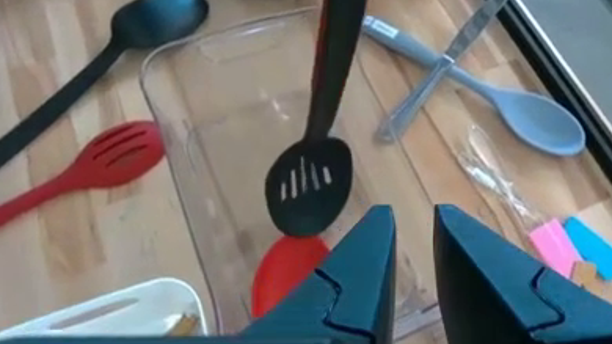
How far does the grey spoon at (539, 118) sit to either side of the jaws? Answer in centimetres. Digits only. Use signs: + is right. 15
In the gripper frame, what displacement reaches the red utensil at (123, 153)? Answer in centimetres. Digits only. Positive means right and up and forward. [-23, -11, 32]
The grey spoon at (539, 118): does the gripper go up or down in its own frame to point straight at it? down
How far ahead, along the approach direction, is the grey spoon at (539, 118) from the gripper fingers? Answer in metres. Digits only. 0.39
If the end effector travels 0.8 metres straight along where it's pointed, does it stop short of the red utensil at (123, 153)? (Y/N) N
